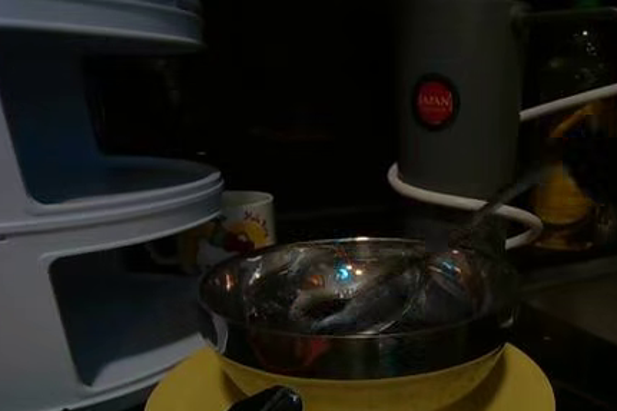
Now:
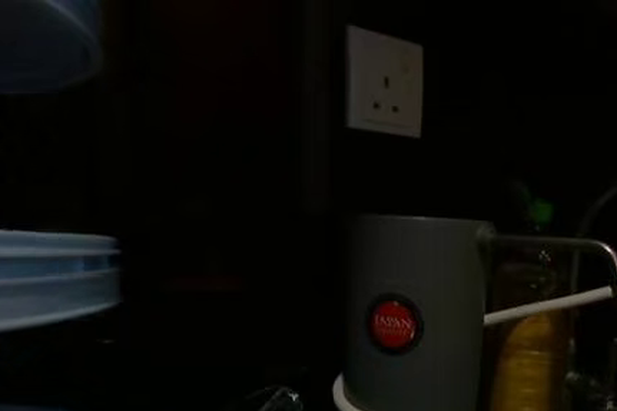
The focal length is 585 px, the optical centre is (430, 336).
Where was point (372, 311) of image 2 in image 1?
[417, 91]
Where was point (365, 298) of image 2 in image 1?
[410, 79]
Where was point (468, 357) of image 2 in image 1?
[503, 136]
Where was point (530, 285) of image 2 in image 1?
[573, 78]
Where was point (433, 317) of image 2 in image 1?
[469, 94]
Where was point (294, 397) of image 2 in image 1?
on the gripper
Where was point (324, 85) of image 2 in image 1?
out of view
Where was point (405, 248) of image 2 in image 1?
[444, 27]
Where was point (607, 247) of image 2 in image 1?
out of view
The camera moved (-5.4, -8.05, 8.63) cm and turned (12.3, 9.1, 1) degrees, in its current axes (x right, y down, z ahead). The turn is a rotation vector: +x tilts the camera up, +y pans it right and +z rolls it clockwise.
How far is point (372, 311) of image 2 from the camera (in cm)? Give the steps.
Same point in image 1: (417, 91)
Lens distortion: small
Without the rotation = (417, 91) rotated by (-12.3, -9.1, -1) degrees = (323, 227)
Shift in y = 227 - 311 = -84 px
Pixels from centre = 227 - 336 = -109 px
Depth = (focal length * move down - pixels from centre * move ahead) / shift = (585 * (-8.05) - (-109) * 8.63) / (-84) = (-4709.25 - (-940.67)) / (-84) = -3768.58 / (-84) = 44.9 cm
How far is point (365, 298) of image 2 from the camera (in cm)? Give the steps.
Same point in image 1: (410, 79)
Lens distortion: small
Without the rotation = (410, 79) rotated by (-12.3, -9.1, -1) degrees = (317, 216)
Shift in y = 216 - 298 = -82 px
Pixels from centre = 216 - 336 = -120 px
Depth = (focal length * move down - pixels from centre * move ahead) / shift = (585 * (-8.05) - (-120) * 8.63) / (-82) = (-4709.25 - (-1035.6)) / (-82) = -3673.65 / (-82) = 44.8 cm
